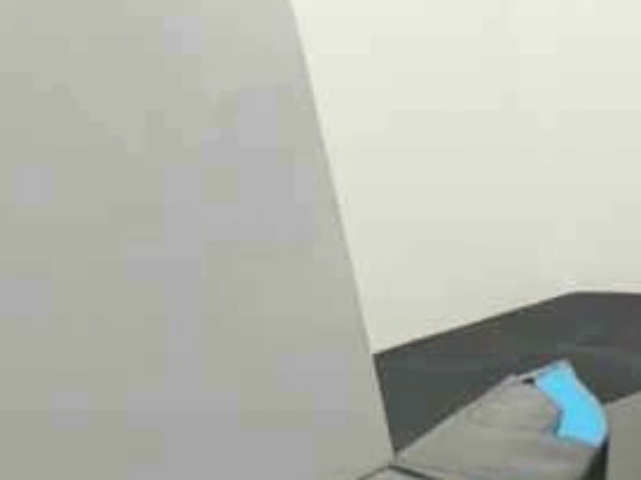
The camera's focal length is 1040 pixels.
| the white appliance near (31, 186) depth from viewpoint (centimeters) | 35.6 |
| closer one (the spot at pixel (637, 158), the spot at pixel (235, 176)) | spot at pixel (235, 176) |
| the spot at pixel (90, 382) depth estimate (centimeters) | 35.9 |
